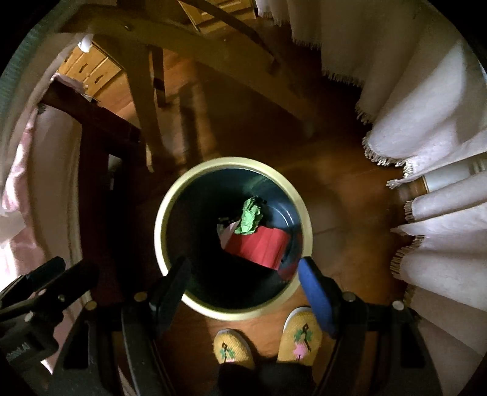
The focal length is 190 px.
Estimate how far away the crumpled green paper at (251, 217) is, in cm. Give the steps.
True size ≈ 4.7 cm
Edge pixels: (241, 213), (260, 220)
Size in pixels = √((260 − 241)² + (220 − 213)²) = 20 px
Depth = focal length × true size ÷ size in pixels = 190 × 4.7 ÷ 20 = 44.6 cm
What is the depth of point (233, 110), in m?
0.552
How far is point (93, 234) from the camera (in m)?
0.386
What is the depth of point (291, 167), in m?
0.479
